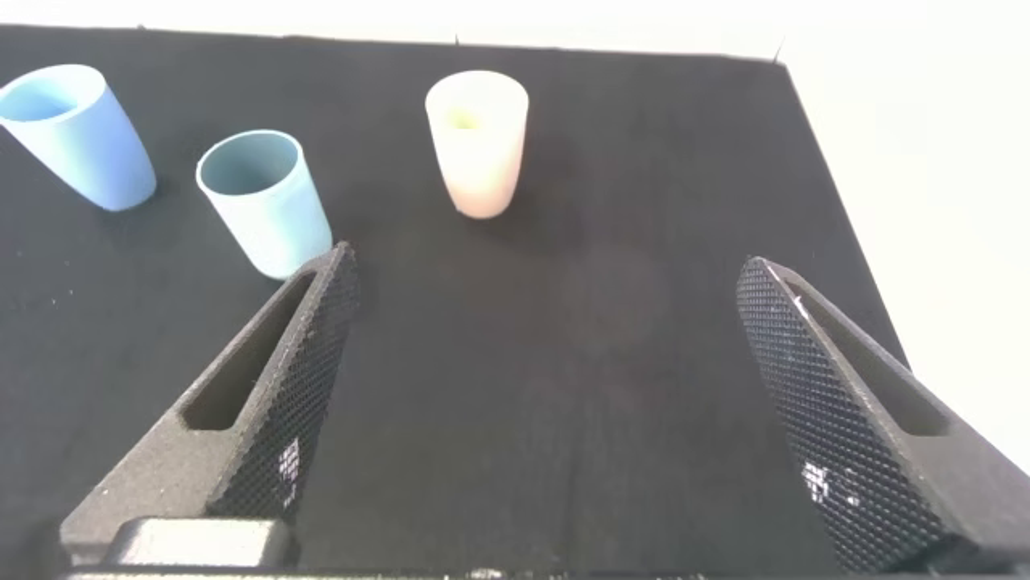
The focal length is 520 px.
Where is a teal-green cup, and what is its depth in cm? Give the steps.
Pixel: (264, 197)
Edge pixels: (227, 226), (310, 172)
Size in the image = √((310 - 227)² + (226 - 172)²) = 99 px
Actual size ≈ 7.0 cm
Distance = focal length · actual size / size in the image = 520 · 7.0 / 99 = 36.8 cm
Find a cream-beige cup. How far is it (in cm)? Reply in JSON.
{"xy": [480, 137], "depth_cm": 38.8}
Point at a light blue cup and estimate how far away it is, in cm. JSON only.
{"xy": [81, 132], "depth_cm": 40.6}
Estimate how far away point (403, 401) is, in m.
0.370
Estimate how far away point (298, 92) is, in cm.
59.4
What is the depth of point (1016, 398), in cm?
37.4
